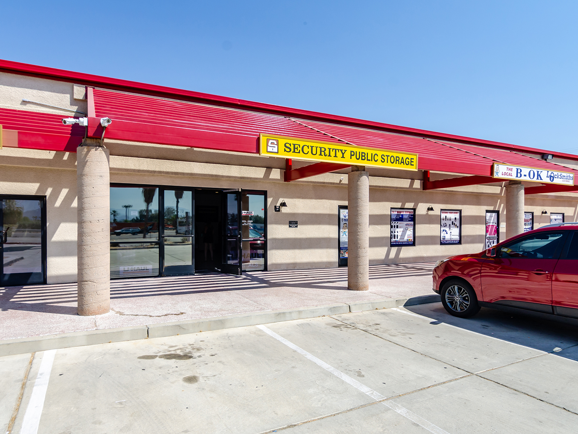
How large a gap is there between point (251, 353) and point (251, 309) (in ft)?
5.80

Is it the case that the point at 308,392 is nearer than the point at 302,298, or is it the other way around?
the point at 308,392

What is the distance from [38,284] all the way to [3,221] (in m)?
1.68

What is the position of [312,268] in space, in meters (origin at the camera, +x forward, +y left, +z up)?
(12.50, -0.78, -1.71)

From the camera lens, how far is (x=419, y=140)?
1311 centimetres

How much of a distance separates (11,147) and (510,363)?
832cm

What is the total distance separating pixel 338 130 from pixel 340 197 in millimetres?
2546

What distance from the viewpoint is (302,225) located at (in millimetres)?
12240

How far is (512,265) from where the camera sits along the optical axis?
20.9ft

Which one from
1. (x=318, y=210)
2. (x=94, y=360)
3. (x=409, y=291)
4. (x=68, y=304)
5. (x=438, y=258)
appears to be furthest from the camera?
(x=438, y=258)

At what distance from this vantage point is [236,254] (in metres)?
11.0

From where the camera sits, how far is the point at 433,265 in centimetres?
1402

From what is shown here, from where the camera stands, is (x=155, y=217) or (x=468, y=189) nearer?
(x=155, y=217)

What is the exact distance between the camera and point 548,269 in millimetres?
5894

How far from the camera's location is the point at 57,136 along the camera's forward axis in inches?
265

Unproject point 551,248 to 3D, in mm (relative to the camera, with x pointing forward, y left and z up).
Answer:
(6063, -4184, -508)

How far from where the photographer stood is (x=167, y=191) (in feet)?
34.4

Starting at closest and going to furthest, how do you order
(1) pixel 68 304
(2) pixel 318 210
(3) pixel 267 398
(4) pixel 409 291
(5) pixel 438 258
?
(3) pixel 267 398 < (1) pixel 68 304 < (4) pixel 409 291 < (2) pixel 318 210 < (5) pixel 438 258

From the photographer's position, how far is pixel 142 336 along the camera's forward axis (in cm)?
568

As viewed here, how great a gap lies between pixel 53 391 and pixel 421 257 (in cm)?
1308

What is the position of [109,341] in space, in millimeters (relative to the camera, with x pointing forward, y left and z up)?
(5491, 2643, -1825)

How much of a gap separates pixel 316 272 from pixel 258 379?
7478 mm

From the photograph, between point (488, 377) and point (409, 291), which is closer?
point (488, 377)
